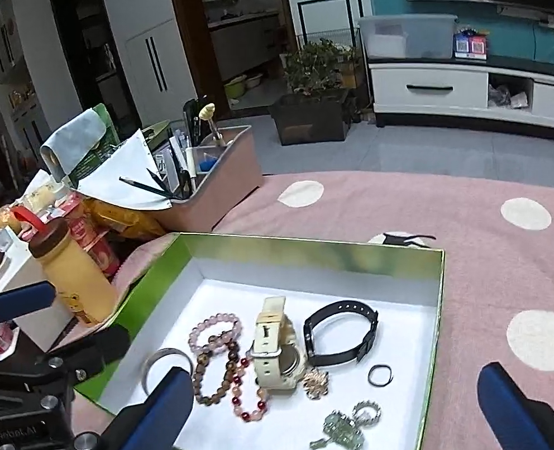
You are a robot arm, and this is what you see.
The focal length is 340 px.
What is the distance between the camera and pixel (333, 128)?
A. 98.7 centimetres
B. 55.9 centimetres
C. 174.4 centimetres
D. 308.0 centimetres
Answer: C. 174.4 centimetres
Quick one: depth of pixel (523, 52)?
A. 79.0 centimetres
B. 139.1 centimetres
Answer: B. 139.1 centimetres
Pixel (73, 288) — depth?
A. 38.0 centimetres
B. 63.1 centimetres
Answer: A. 38.0 centimetres
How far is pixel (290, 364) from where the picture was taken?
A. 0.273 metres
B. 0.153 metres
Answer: A. 0.273 metres
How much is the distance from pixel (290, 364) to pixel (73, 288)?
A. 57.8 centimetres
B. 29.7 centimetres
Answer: B. 29.7 centimetres
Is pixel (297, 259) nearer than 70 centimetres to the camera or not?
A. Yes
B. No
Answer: A. Yes
